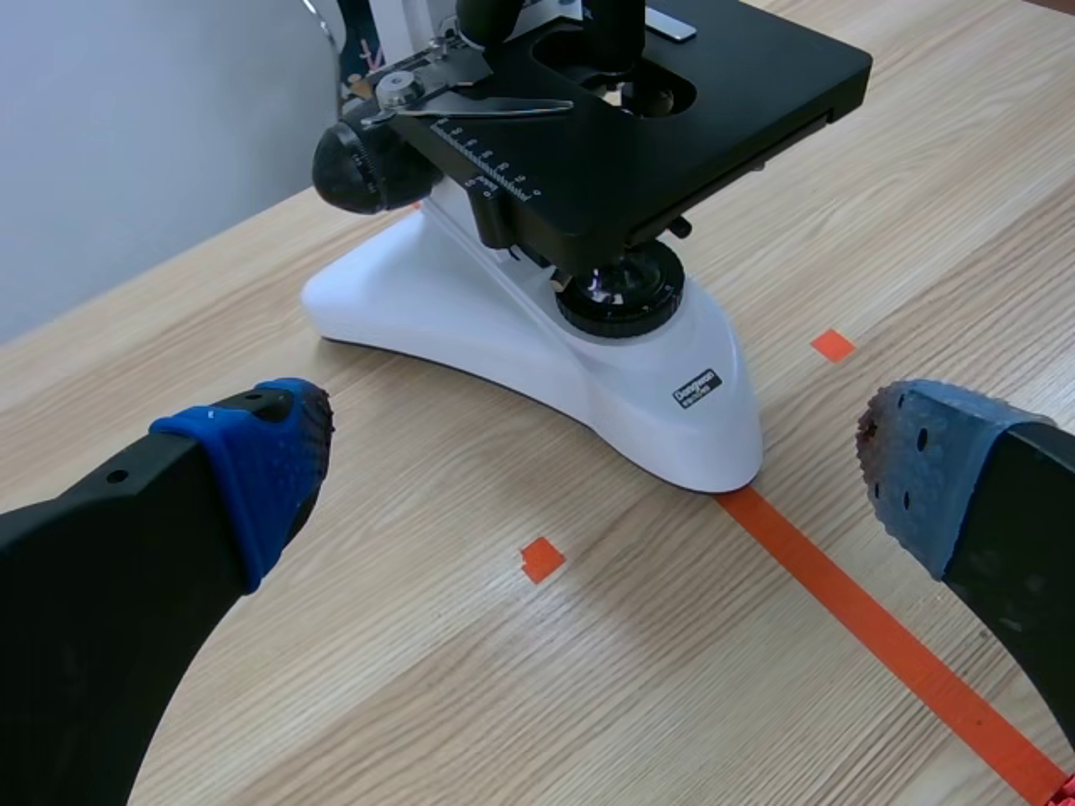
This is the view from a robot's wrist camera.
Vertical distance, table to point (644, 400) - 5.7 centimetres
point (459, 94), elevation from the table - 18.5 centimetres
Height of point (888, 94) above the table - 0.0 centimetres
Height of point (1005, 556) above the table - 22.8 centimetres
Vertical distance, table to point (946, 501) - 22.6 centimetres
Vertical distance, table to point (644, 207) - 18.0 centimetres
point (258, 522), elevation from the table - 23.2 centimetres
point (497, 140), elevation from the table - 18.5 centimetres
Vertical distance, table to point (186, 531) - 24.5 centimetres
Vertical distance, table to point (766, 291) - 0.0 centimetres
